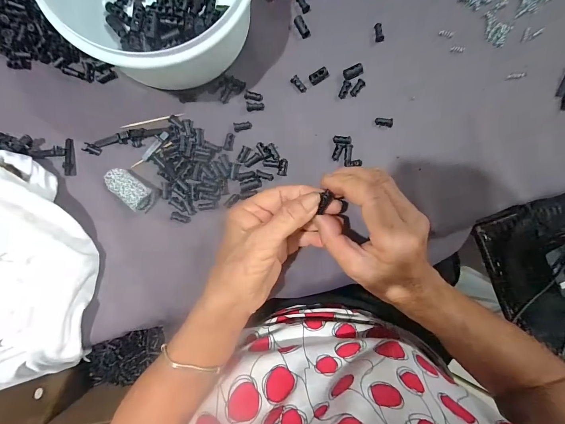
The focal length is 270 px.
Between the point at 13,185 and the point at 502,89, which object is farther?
the point at 502,89

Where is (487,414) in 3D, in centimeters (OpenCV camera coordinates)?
(16.5, 16.3, 22.0)

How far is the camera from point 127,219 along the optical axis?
0.267m

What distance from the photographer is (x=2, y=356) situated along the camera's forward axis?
241 millimetres

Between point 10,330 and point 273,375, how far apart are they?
234mm

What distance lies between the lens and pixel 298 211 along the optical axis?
0.207 m

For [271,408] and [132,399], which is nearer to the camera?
[271,408]

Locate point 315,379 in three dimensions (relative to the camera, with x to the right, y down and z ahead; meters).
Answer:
(0.029, 0.148, 0.241)

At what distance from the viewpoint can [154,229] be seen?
0.265 metres

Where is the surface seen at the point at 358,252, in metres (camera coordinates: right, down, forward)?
(0.059, 0.031, 0.213)

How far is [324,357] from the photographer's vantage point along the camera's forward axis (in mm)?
263

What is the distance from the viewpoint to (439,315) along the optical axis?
224 millimetres

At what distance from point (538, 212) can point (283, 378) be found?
1.545 ft

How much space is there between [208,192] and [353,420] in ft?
0.718

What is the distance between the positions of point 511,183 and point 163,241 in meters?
0.357

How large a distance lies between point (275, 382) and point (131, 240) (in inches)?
7.39

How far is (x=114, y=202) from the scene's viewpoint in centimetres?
26.8

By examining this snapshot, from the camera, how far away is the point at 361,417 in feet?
0.635

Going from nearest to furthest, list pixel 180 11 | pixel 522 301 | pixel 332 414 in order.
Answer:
pixel 332 414 → pixel 180 11 → pixel 522 301

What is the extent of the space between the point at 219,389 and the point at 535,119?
0.401 m

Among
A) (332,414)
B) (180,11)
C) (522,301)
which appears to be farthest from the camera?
(522,301)

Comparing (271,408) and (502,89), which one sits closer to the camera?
(271,408)

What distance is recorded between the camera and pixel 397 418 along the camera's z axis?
7.67 inches
